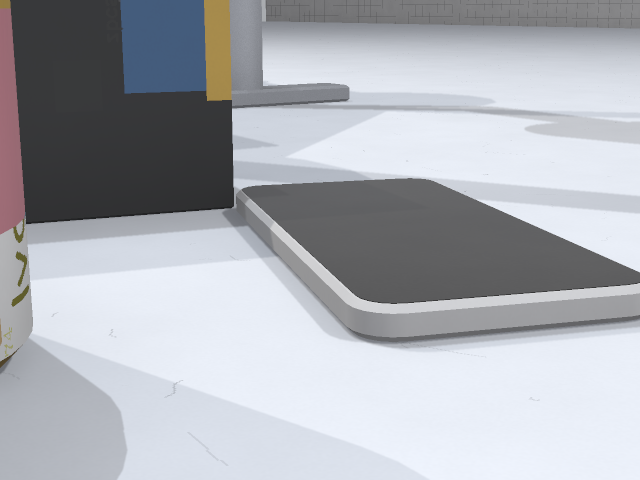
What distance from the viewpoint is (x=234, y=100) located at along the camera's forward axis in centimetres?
68.1

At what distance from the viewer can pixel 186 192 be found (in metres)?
0.334

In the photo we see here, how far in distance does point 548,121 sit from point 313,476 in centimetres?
48.6

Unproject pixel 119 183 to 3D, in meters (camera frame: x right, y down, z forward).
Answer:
(-0.065, -0.018, 0.325)

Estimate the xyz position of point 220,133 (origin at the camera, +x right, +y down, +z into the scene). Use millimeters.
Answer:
(-33, -36, 334)

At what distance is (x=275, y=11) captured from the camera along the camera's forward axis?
5199mm

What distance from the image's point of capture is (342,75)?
1.015 metres

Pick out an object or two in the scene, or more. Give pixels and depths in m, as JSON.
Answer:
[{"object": "phone", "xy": [433, 261], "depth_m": 0.236}]

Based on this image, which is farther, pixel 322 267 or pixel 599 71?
pixel 599 71

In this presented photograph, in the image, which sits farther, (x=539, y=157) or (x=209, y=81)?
(x=539, y=157)

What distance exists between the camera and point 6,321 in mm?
178

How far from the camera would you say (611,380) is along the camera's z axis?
0.601 feet

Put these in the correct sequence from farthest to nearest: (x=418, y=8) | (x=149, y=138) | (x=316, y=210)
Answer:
(x=418, y=8)
(x=149, y=138)
(x=316, y=210)

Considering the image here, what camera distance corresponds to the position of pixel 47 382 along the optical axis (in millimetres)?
183

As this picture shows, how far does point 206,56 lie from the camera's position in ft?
1.073

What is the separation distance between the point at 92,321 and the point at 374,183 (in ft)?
0.478

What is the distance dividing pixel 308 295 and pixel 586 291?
0.213 feet

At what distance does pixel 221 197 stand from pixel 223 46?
5.0 centimetres
